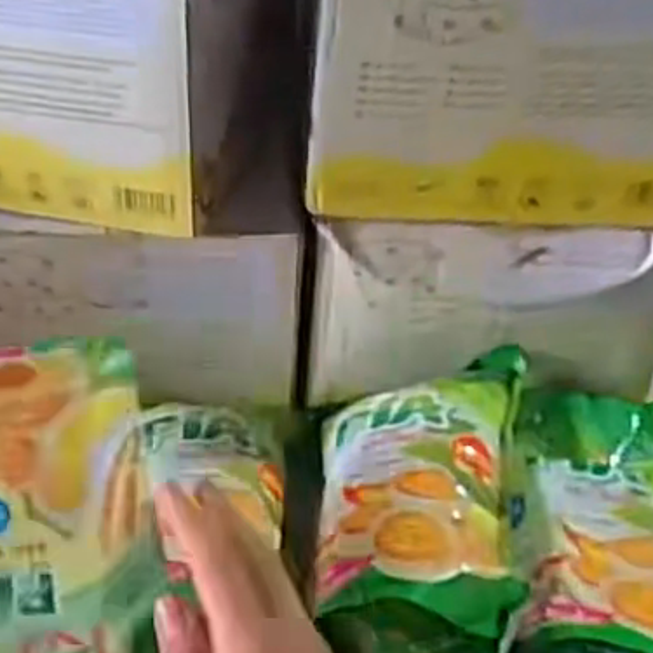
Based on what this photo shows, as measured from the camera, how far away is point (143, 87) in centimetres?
56.7

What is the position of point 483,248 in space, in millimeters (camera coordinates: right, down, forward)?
(96, -48, 651)

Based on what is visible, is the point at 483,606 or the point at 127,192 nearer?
the point at 483,606

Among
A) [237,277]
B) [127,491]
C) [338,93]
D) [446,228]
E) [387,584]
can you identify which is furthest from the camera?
[237,277]

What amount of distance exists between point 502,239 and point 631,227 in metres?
0.078

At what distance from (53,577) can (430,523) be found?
221mm

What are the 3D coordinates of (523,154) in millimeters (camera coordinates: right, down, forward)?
(112, -100, 614)

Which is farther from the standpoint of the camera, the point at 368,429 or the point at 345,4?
the point at 368,429

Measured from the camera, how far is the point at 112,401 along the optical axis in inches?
19.09

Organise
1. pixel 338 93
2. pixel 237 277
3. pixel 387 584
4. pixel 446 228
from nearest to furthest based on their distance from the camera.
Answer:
pixel 387 584 → pixel 338 93 → pixel 446 228 → pixel 237 277

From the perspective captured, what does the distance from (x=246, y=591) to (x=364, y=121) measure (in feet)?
0.985

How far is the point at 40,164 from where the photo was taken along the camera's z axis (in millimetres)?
613

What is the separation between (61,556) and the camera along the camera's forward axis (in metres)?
0.432

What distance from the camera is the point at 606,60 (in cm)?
58.0

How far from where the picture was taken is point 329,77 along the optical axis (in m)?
0.579

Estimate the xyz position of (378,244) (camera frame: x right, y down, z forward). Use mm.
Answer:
(31, -51, 647)

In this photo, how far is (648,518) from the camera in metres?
0.651

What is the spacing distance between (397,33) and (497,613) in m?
0.312

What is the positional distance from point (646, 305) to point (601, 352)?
0.043 m

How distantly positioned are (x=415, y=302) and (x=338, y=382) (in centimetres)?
8.7

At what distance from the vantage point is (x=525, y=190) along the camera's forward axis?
0.629 meters

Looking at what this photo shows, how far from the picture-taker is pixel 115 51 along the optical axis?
56.1 cm
